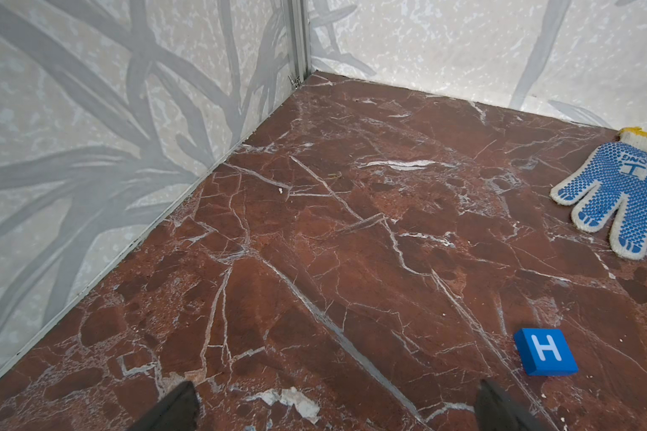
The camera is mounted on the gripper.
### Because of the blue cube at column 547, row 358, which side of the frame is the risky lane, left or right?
right

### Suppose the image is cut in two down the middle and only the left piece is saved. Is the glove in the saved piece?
no

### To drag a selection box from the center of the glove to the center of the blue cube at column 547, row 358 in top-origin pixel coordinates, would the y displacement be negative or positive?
positive

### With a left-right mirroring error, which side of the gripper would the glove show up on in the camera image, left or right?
left

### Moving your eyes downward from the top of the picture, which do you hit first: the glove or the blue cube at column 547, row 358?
the glove

